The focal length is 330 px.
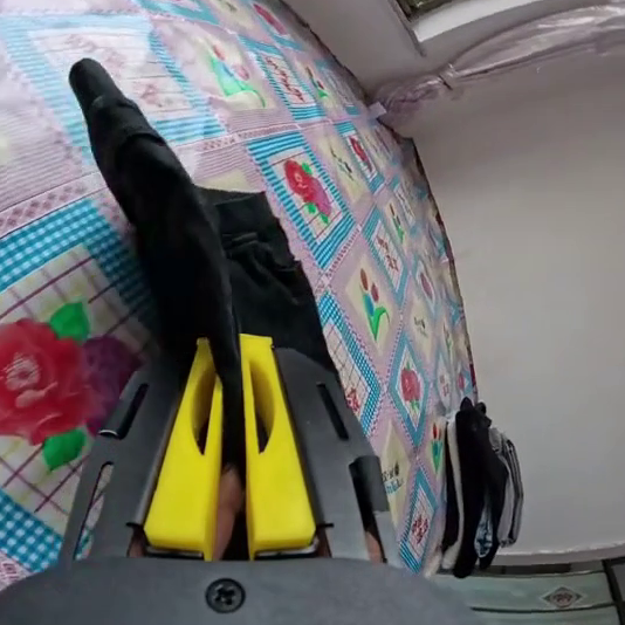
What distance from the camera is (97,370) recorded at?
174 millimetres

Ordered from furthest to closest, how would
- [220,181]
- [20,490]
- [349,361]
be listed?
[349,361], [220,181], [20,490]

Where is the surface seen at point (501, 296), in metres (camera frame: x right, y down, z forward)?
(0.746, -0.073, 1.213)

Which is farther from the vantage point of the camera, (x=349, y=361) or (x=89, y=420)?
(x=349, y=361)

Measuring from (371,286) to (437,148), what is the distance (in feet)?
3.729

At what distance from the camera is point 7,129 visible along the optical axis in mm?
145

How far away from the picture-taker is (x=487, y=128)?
1.227m

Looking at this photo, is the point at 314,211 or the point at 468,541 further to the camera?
the point at 468,541

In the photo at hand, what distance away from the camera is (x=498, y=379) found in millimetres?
1191

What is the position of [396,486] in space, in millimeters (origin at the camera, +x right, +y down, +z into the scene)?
(154, 288, 514)

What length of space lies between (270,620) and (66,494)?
174 mm

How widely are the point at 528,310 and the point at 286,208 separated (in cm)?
112.1

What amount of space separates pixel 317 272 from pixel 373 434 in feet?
0.829

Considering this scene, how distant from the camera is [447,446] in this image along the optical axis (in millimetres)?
836

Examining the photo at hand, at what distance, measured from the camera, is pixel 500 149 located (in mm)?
1205

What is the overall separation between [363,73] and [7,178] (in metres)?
1.352

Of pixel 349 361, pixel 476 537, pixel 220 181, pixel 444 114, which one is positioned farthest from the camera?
pixel 444 114

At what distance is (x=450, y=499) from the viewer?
0.768 meters

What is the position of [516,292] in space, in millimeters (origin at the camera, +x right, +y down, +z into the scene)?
(794, -91, 1175)

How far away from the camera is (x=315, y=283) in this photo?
440mm

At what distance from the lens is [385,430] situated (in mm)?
518

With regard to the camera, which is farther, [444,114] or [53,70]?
[444,114]

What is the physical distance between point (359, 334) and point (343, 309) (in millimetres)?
55
